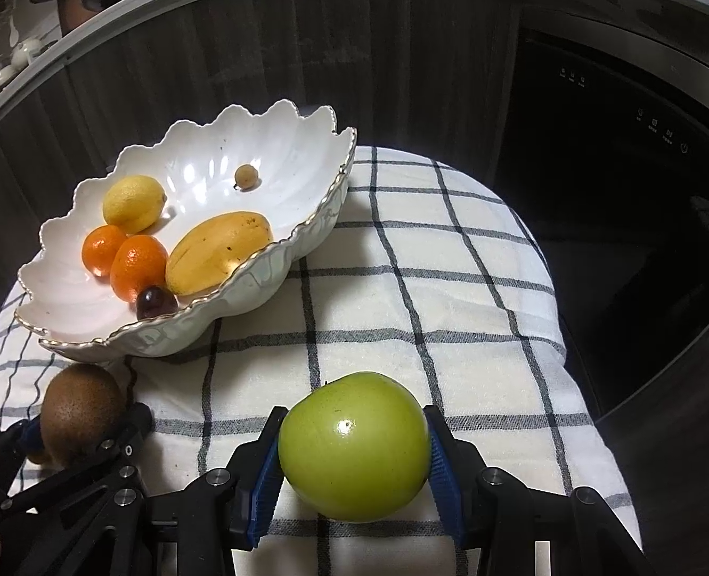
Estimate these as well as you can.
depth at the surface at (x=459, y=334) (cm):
18.1
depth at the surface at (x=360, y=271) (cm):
21.8
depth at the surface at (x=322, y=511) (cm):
7.9
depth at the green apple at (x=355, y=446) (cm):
7.7
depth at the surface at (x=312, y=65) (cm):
56.4
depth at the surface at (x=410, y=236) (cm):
23.9
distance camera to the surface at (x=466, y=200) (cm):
27.0
